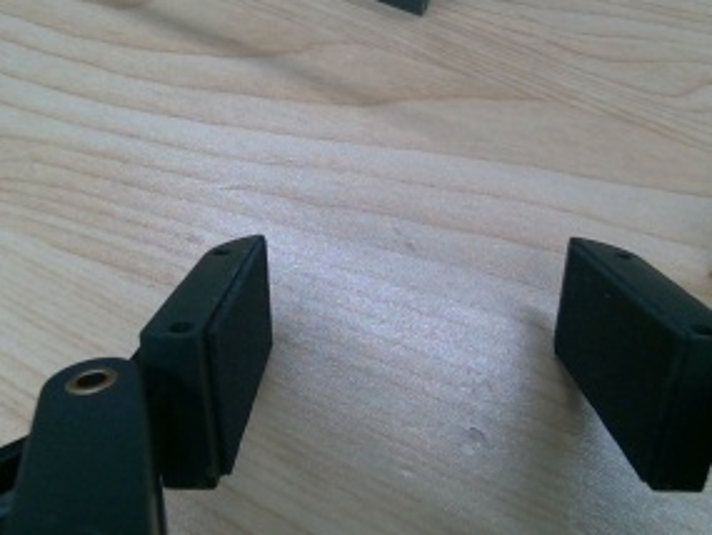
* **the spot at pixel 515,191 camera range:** 0.125 metres
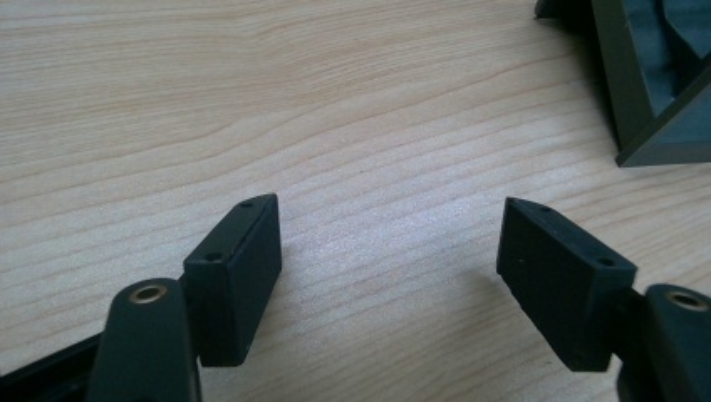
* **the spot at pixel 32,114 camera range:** 0.129 metres
